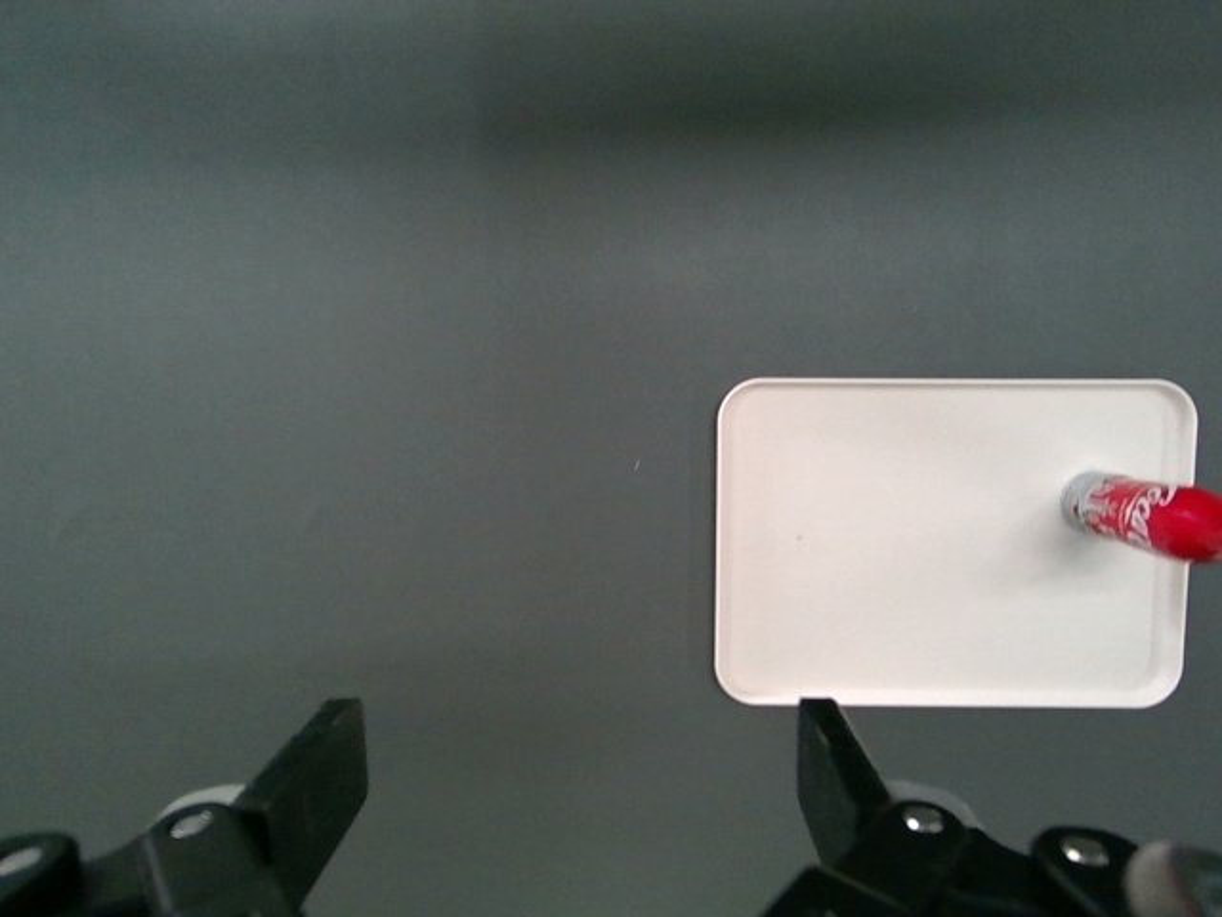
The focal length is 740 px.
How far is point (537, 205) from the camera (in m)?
0.594
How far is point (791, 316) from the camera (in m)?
0.594
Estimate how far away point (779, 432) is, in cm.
60.1
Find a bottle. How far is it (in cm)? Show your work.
Position in the image: (1173, 520)
Opposite edges: (1138, 548), (1148, 481)
Size in pixels = sqrt((1148 - 1138)^2 + (548 - 481)^2) = 68 px
Real size ≈ 4.7 cm
Depth = focal length * real size / size in pixels = 740 * 4.7 / 68 = 51.1 cm
